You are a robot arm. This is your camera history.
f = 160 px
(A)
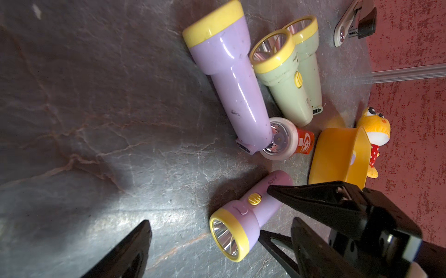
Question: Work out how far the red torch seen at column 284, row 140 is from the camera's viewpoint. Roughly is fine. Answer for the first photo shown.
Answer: 17 cm

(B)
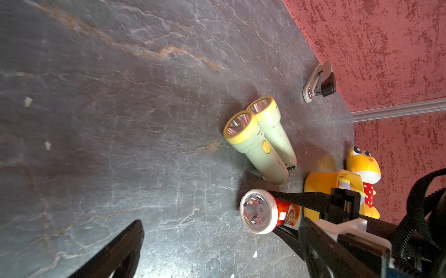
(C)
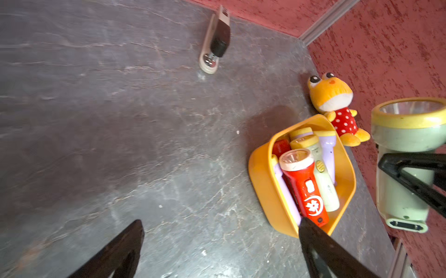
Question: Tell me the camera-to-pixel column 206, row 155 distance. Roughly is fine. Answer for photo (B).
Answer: 19 cm

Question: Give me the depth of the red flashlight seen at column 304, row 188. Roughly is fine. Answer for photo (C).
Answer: 23 cm

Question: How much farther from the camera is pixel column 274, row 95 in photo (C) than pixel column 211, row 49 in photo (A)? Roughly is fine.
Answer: 28 cm

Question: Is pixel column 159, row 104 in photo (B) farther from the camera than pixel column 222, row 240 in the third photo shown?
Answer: nope

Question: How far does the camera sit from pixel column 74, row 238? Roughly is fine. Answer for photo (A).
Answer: 10 cm

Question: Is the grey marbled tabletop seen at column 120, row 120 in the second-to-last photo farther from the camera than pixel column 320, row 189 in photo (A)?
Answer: nope

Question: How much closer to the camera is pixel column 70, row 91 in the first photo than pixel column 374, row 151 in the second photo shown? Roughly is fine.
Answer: 57 cm

